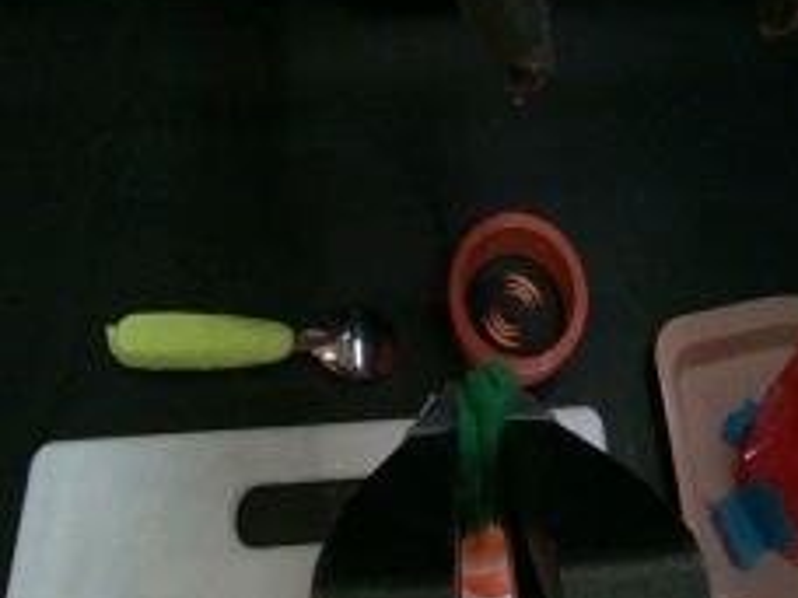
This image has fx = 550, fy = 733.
What is the true 3D distance from the yellow-green handle at <155, 340> to the brown bowl at <533, 274> (m)? Number only.
0.191

What is the depth value of the yellow-green handle at <155, 340> (m)? Number only.
0.267

Check the length of the yellow-green handle at <155, 340>. I need it in m. Number only.
0.088

